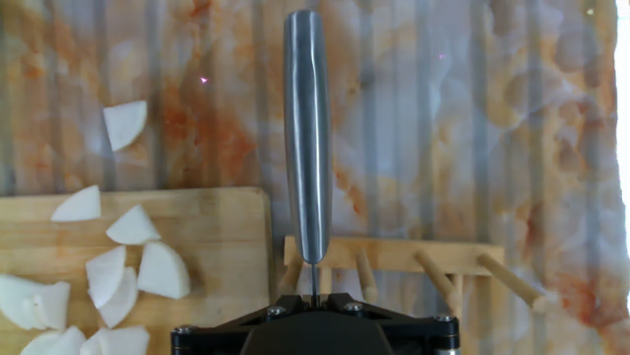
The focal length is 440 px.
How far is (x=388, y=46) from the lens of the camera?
32.6cm

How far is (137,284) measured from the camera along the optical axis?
31.8 centimetres

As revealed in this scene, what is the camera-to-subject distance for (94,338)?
0.308 m

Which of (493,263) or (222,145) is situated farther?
(222,145)

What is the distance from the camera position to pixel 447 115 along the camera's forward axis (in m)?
0.326

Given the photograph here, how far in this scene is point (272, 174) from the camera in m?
0.334

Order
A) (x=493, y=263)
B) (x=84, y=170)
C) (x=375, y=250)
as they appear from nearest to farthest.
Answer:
(x=493, y=263) → (x=375, y=250) → (x=84, y=170)

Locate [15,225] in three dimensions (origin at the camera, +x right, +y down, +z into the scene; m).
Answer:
(-0.224, 0.031, 0.328)

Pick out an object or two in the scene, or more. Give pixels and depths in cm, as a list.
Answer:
- handle [306, 138]: 15.7 cm

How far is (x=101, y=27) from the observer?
335 mm

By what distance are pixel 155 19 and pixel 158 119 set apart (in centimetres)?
7.4

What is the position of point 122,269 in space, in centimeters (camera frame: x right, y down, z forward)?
(-14.0, 6.1, 31.7)

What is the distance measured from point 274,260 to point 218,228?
0.048 meters

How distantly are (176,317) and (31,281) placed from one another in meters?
0.110

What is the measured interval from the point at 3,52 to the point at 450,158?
1.143ft

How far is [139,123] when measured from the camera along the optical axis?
33.2 centimetres

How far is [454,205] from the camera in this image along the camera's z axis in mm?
329
